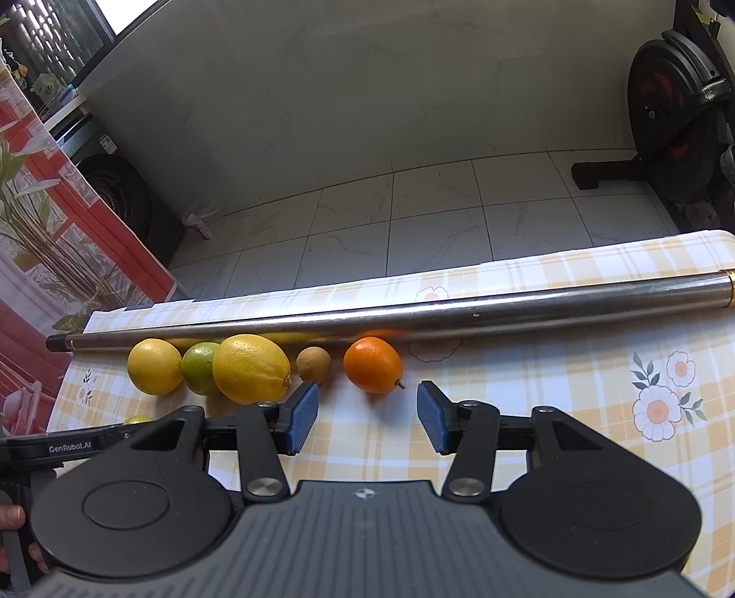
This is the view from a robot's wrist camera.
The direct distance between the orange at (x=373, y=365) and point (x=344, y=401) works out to 43 millimetres.
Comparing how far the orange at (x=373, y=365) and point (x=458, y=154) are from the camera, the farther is point (x=458, y=154).
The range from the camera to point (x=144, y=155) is 1226 millimetres.
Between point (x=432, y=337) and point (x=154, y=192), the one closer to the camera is point (x=432, y=337).
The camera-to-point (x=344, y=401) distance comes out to 240 millimetres.
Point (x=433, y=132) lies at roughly 1084 millimetres from the camera.
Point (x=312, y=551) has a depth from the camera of 42 millimetres.
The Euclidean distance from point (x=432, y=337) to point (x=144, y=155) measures 1611 millimetres.
